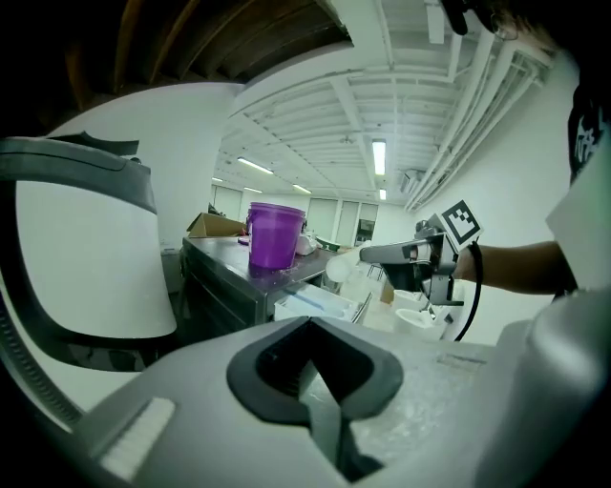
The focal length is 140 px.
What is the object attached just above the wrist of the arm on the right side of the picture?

It is a square tag with a black-and-white marker pattern on it.

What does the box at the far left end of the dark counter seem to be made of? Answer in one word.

Cardboard

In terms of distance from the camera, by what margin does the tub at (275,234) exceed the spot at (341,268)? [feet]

0.4

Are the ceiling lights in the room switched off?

No, the ceiling lights are on.

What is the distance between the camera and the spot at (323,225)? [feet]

16.8

